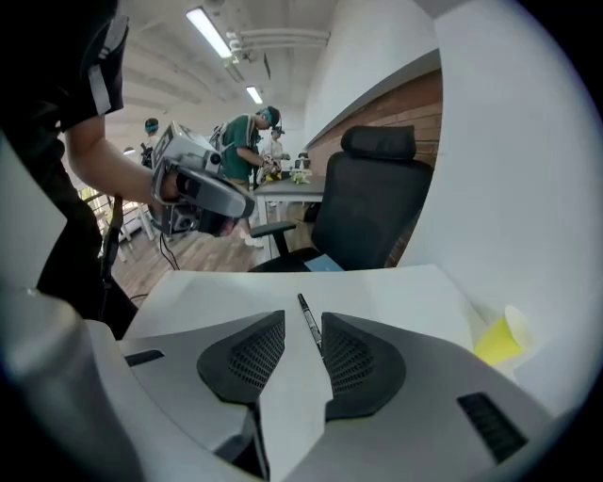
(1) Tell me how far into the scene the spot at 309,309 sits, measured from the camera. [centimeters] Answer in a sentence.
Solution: The spot at 309,309 appears at a camera distance of 19 centimetres.
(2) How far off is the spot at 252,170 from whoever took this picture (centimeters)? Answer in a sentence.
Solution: The camera sees the spot at 252,170 at a depth of 129 centimetres.
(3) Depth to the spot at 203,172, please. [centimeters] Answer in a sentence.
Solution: The spot at 203,172 has a depth from the camera of 14 centimetres.
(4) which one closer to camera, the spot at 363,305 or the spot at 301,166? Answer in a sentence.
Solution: Checking the spot at 363,305 against the spot at 301,166, the one with less depth is the spot at 363,305.
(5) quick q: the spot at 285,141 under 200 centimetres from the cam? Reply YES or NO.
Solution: NO.
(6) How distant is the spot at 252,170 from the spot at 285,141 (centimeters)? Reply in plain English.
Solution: Straight-line distance, the spot at 285,141 to the spot at 252,170: 345 centimetres.
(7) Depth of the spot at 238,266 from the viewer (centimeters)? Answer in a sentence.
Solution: As far as I can tell, the spot at 238,266 is 142 centimetres from the camera.
